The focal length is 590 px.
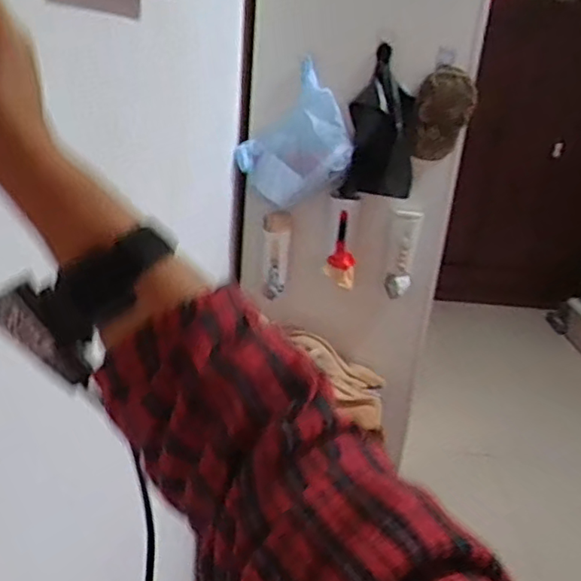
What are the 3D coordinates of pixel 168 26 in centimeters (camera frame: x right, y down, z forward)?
(-38.6, -83.2, 186.7)

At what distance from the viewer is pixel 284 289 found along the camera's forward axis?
6.777 ft

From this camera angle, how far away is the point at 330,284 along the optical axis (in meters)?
2.022

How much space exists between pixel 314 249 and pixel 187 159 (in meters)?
0.509

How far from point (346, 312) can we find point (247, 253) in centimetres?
39.8

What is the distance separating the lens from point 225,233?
1.991 meters

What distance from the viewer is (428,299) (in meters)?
1.954

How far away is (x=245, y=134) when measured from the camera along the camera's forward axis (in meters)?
1.936

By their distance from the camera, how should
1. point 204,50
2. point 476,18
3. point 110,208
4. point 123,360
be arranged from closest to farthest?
point 123,360, point 110,208, point 476,18, point 204,50

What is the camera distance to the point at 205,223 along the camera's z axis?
2011mm

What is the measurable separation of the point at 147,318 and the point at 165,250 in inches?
2.38

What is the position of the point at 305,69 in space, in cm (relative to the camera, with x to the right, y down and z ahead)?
(4.5, -67.1, 179.7)

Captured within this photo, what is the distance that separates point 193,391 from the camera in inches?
11.57

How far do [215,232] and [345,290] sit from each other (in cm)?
48.6

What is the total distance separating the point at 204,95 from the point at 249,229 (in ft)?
1.497

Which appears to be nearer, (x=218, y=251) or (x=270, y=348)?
(x=270, y=348)

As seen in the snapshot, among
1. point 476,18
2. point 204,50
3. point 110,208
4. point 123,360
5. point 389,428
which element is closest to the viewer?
point 123,360

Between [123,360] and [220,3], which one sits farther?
[220,3]

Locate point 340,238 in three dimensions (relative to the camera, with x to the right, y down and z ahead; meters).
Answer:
(0.166, -0.171, 1.961)

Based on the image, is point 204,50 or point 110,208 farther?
point 204,50

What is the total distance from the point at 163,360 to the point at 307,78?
1658 mm

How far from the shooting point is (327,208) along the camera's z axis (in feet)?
6.273

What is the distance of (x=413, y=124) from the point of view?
5.780ft
